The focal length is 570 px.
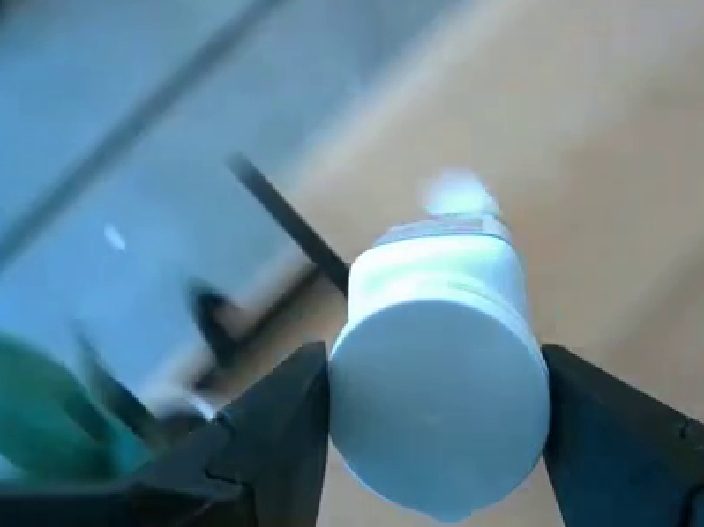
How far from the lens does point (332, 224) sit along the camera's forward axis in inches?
12.99

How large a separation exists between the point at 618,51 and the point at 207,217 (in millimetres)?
1424

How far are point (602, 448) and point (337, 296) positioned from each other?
0.40 metres

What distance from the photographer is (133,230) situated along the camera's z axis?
1704mm

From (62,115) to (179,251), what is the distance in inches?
30.02

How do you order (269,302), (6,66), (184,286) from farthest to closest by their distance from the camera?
1. (6,66)
2. (184,286)
3. (269,302)

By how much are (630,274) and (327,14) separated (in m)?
1.64

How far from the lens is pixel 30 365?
1.118 ft

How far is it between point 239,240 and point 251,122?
375mm

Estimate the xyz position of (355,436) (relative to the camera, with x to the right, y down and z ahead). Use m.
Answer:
(0.001, 0.029, 0.096)

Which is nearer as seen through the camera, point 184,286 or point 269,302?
point 269,302

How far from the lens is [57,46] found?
2.12 meters

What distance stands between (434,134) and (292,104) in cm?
141.2

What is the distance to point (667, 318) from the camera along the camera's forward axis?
389 millimetres

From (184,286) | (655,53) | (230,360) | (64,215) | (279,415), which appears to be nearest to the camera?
(279,415)

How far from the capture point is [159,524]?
3.9 centimetres

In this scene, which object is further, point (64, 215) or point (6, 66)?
point (6, 66)

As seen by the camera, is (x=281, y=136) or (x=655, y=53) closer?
(x=655, y=53)

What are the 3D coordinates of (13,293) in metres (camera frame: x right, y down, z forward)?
(-1.012, 0.091, 1.770)

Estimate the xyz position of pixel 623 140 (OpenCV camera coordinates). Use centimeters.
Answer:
(14.9, -6.8, 30.5)

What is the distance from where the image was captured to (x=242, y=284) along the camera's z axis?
1510 millimetres

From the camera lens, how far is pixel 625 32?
31.7 cm

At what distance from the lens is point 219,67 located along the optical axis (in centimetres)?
182.1
